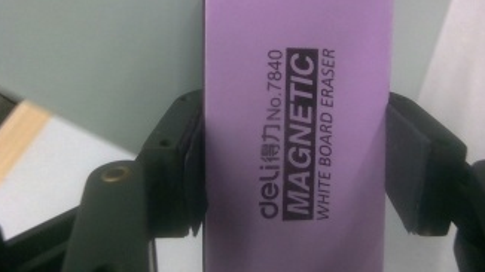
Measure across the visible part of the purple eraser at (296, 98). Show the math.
Real span ≈ 4.8 cm
Opposite edges: (206, 98), (387, 98)
Apparent span = 387 − 206 = 181 px
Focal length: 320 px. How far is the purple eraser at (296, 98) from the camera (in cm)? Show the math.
Distance from the camera = focal length × real span / apparent span = 320 × 4.8 / 181 = 8.5 cm
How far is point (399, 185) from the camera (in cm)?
8.1
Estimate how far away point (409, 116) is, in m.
0.080
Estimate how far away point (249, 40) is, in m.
0.083
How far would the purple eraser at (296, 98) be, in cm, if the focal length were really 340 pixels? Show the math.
Distance from the camera = focal length × real span / apparent span = 340 × 4.8 / 181 = 9.0 cm
